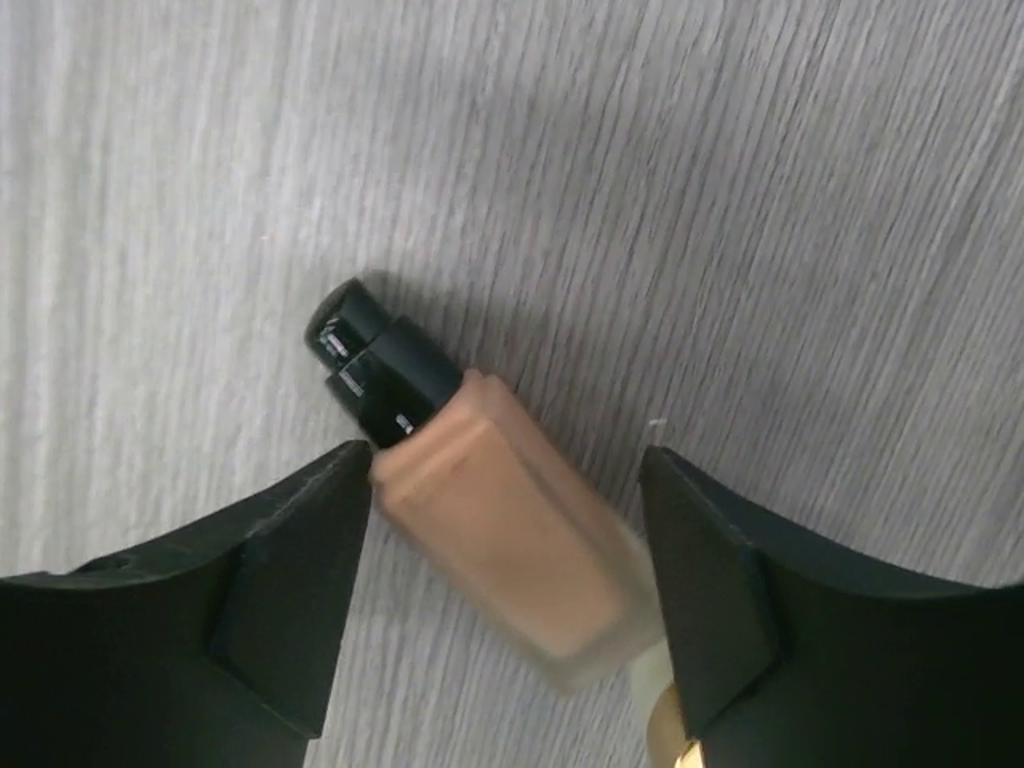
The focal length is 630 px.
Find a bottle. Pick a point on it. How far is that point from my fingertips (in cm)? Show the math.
Where the fingertips would meet: pixel (502, 459), depth ≈ 14.9 cm
Bottle: pixel (471, 480), depth ≈ 11.9 cm
Ahead = object depth - fingertip depth = 11.9 - 14.9 = -3.0 cm
Right of the fingertips ≈ -0.5 cm
Down from the fingertips ≈ 0.1 cm
Straight-line distance = √(ahead² + right² + down²) = √((-3.0)² + (-0.5)² + 0.1²) = 3.0 cm
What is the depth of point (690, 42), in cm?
12.7
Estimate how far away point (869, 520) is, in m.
0.16
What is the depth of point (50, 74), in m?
0.13
